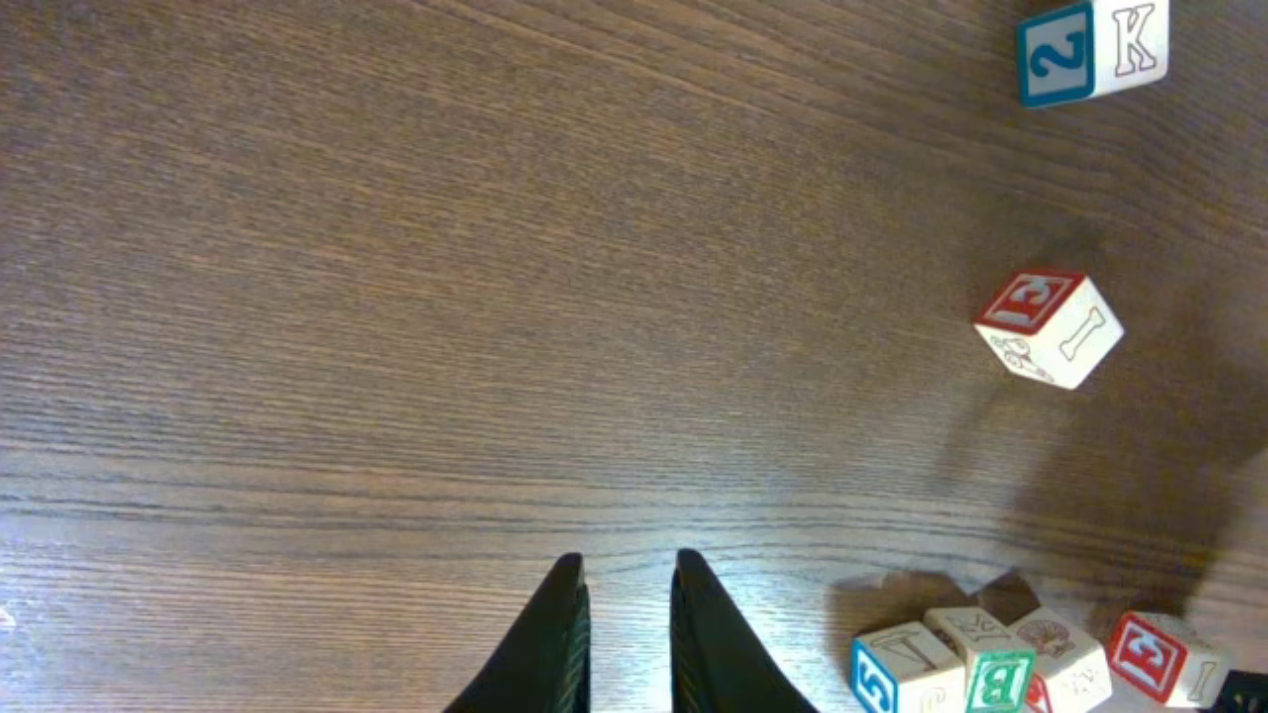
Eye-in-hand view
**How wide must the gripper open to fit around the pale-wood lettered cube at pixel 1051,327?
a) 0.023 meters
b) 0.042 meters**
b) 0.042 meters

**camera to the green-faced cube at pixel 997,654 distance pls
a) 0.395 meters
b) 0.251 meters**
b) 0.251 meters

